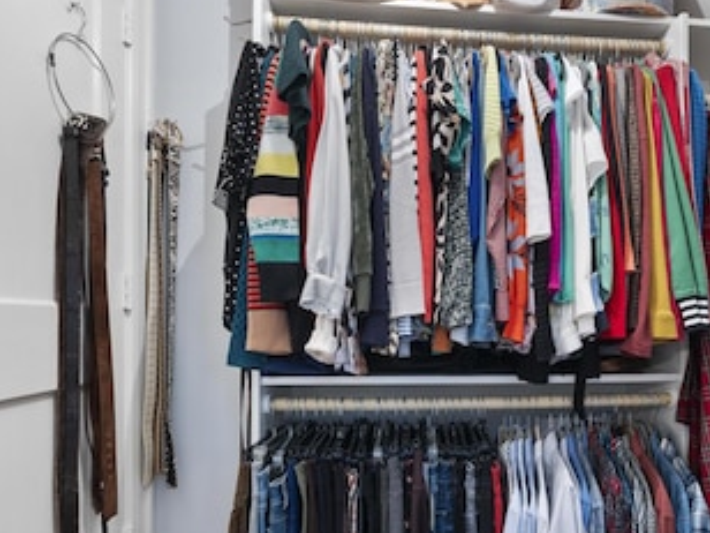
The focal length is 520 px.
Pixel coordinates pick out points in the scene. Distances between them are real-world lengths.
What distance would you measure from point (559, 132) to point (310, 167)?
52cm

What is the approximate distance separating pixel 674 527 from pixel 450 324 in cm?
62

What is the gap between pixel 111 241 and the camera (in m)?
1.53

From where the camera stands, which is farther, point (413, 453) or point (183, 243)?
point (183, 243)

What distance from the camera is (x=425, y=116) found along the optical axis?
1.10m

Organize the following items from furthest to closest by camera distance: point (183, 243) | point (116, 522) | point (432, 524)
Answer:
1. point (183, 243)
2. point (116, 522)
3. point (432, 524)

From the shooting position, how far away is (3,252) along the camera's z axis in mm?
1148

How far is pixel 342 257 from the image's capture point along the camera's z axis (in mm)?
1033

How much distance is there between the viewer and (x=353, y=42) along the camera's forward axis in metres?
1.39

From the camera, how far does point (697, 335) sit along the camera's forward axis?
41.3 inches

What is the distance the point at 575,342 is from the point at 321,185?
0.60 m

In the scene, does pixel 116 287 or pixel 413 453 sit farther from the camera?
pixel 116 287

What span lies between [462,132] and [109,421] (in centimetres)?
105

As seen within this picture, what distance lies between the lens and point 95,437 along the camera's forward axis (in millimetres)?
1336

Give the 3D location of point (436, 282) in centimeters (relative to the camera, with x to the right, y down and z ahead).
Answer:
(18, 4, 105)

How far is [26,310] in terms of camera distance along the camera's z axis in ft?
3.91

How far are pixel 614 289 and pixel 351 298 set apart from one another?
552 mm

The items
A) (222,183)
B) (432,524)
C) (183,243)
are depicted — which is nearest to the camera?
(432,524)

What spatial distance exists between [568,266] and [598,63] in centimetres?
60

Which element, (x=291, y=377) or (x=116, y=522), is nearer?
(x=291, y=377)

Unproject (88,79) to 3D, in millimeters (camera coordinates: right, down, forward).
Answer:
(-607, -435, 1476)

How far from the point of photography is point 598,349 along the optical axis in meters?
1.07

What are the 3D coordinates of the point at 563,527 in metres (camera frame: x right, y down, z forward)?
(0.41, 0.51, 0.91)
